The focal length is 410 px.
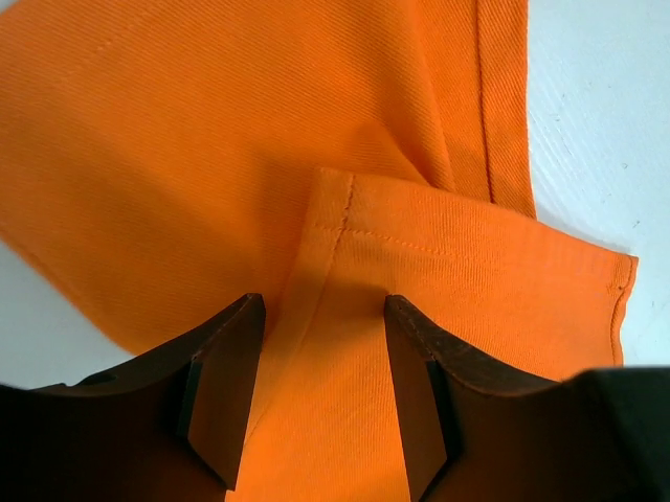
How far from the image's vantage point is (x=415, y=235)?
0.160 metres

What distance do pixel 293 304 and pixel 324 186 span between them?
0.045 meters

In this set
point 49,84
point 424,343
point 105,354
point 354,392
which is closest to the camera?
point 424,343

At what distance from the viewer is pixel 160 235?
0.140 meters

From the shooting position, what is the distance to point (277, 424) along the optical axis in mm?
166

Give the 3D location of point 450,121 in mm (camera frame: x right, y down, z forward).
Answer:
(48, -58, 175)

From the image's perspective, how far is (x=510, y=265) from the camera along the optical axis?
0.186 m

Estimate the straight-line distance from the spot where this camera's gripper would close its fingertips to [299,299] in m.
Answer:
0.009

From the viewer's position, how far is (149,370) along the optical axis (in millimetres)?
80

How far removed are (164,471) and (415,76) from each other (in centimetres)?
14.8

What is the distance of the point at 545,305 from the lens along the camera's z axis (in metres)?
0.204

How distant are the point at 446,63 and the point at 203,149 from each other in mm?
104

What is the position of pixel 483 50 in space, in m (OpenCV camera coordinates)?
(0.061, -0.086, 0.170)

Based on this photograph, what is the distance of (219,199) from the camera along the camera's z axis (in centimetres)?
14.4

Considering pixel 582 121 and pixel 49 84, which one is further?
pixel 582 121

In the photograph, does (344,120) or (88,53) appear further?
(344,120)

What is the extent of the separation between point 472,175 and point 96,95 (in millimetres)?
148

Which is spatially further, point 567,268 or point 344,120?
point 567,268

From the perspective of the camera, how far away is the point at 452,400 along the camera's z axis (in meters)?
0.066

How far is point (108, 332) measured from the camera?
14.5 centimetres

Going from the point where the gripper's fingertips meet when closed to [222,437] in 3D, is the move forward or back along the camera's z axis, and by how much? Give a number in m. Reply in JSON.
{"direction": "back", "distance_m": 0.051}

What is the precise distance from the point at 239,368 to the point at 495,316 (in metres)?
0.126

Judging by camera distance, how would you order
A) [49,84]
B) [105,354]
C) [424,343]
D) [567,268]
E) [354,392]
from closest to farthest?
[424,343], [49,84], [105,354], [354,392], [567,268]

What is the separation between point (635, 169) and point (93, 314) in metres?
0.280

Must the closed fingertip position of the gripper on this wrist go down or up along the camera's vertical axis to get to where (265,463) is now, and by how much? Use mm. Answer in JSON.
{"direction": "down", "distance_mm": 70}

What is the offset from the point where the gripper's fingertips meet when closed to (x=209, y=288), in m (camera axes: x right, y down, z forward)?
(-0.041, -0.005, 0.000)

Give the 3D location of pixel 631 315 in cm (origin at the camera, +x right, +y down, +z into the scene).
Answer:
(18.9, 3.8, 26.1)
